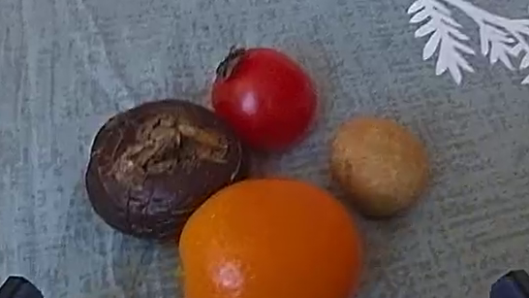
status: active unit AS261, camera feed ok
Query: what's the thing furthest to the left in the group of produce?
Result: a dark brown, rough-topped round thing
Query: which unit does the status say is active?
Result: AS261
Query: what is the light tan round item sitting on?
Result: it's sitting on a grey-green surface with a white leafy print.
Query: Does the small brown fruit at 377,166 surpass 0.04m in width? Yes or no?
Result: No.
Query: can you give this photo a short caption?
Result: four round pieces of produce grouped together on a grey-green surface.
